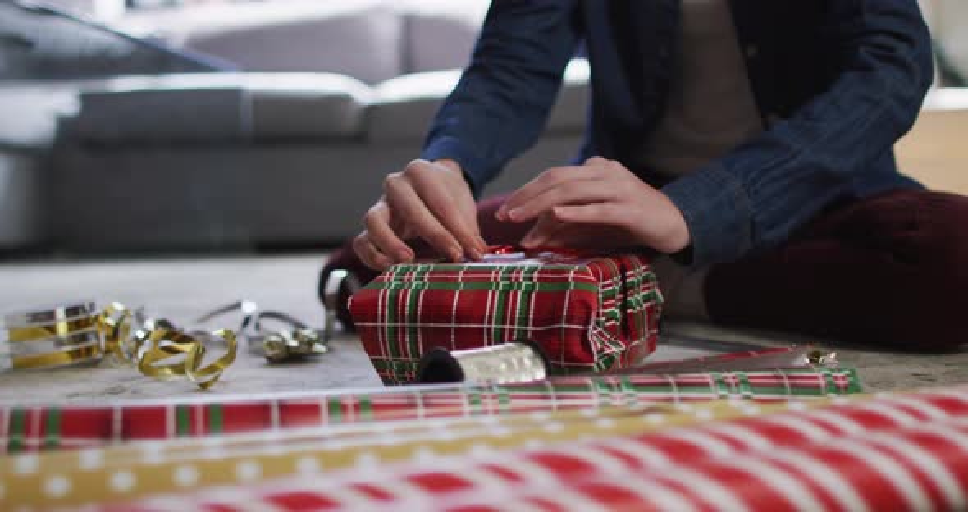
Input: Sanity check: how long is the sofa cushion at (223, 107) really? In m, please. A rough figure will do. Answer in a sentence.
Output: Measured end to end, the sofa cushion at (223, 107) is approximately 0.7 m.
Input: I'm trying to figure out if the sofa cushion at (223, 107) or the shirt cuff at (714, 214) is closer to the camera. Which? Answer in a sentence.
Output: The nearer to the camera, of the sofa cushion at (223, 107) and the shirt cuff at (714, 214), is the shirt cuff.
